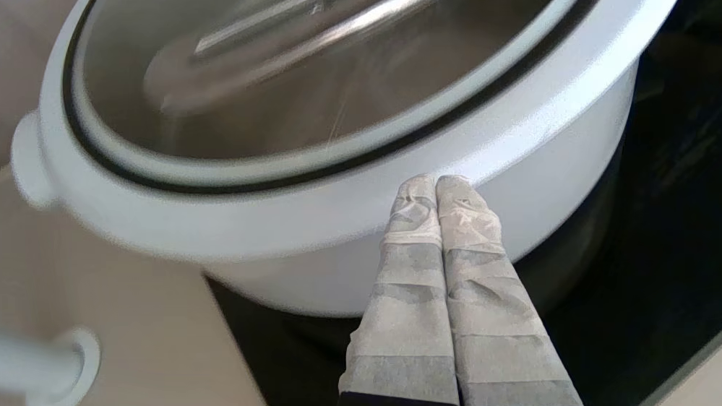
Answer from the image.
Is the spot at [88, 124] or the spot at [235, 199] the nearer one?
The spot at [235, 199]
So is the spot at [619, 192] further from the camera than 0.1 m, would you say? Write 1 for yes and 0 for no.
1
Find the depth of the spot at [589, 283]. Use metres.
Approx. 0.232 m
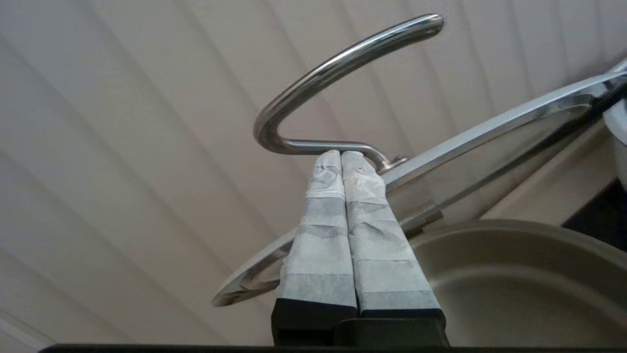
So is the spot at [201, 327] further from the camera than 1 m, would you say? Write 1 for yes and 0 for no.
0
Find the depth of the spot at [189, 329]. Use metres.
Approx. 0.435 m
